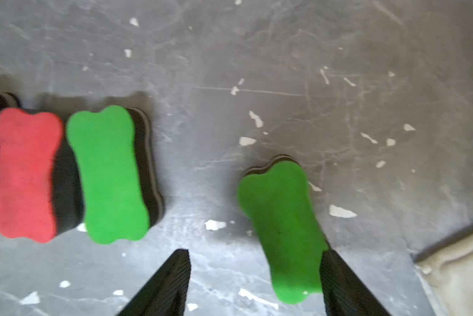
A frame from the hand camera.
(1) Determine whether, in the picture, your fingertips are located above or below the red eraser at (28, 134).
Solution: The fingertips appear below the red eraser at (28, 134) in the picture.
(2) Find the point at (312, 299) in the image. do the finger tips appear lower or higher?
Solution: In the image, the finger tips appear higher than the point at (312, 299).
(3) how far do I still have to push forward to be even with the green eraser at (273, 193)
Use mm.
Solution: 26 millimeters from the fingertips.
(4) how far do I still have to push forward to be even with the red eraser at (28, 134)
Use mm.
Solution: 44 millimeters from the fingertips.
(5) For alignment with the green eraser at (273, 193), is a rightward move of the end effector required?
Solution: yes
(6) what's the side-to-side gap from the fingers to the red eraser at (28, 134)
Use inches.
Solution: 5.0 inches left.
